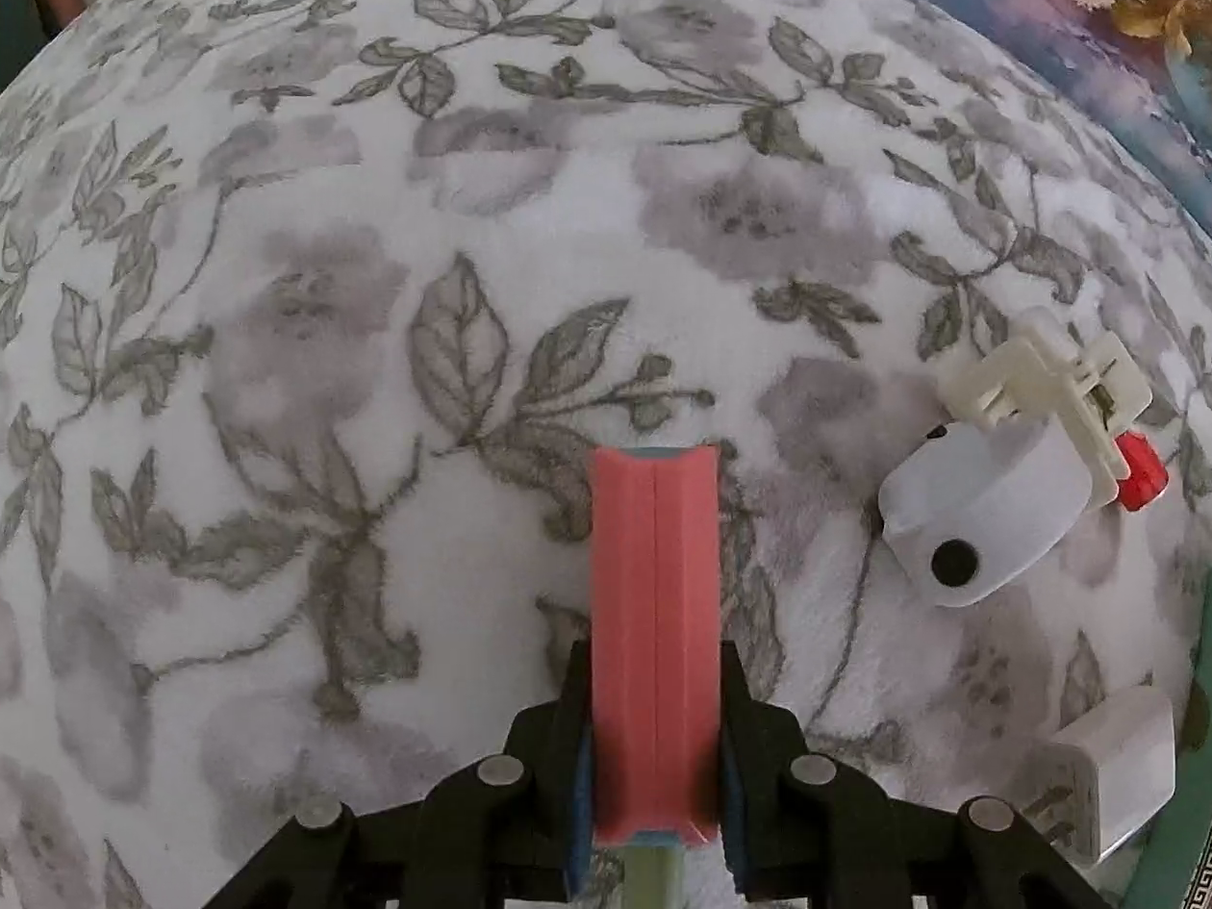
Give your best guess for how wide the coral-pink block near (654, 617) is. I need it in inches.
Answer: roughly 0.8 inches
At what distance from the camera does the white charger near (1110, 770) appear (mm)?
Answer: roughly 111 millimetres
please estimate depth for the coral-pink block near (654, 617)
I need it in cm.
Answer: roughly 9.2 centimetres
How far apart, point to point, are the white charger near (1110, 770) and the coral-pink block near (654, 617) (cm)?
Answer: roughly 13.6 centimetres
